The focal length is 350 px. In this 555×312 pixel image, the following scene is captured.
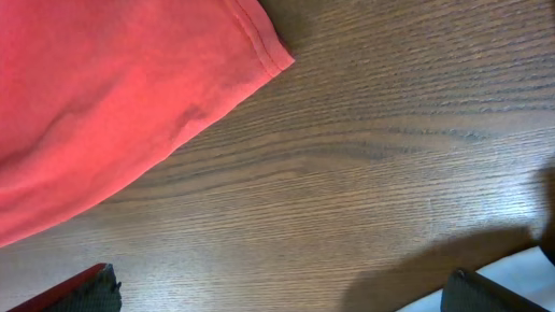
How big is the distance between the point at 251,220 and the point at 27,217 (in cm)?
19.7

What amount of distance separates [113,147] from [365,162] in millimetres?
169

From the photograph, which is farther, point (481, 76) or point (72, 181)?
point (72, 181)

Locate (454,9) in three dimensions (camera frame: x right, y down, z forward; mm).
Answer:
(84, -70, 164)

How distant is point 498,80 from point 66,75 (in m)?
0.259

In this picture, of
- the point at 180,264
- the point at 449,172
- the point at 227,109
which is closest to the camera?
the point at 449,172

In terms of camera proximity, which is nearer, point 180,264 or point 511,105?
point 511,105

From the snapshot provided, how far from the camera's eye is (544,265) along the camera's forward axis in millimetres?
179

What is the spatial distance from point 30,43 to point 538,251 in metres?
0.334

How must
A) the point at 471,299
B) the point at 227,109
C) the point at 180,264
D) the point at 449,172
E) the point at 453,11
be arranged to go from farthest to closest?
the point at 180,264, the point at 227,109, the point at 449,172, the point at 453,11, the point at 471,299

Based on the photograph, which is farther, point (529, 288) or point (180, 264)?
point (180, 264)

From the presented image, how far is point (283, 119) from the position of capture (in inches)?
8.02

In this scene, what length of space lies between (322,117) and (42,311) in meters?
0.157

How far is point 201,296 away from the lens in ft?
0.857

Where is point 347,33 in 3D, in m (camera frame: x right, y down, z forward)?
(0.037, -0.063, 0.181)

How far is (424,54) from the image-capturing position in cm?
17.3

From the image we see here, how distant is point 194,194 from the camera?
9.28 inches

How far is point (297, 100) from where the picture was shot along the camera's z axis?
19.8 cm

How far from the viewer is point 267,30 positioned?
0.190 meters

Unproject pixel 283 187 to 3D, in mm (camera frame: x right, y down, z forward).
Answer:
(4, 20, 216)

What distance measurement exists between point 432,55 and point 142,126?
0.178 m

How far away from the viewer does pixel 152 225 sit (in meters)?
0.254

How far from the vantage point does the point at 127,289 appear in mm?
281
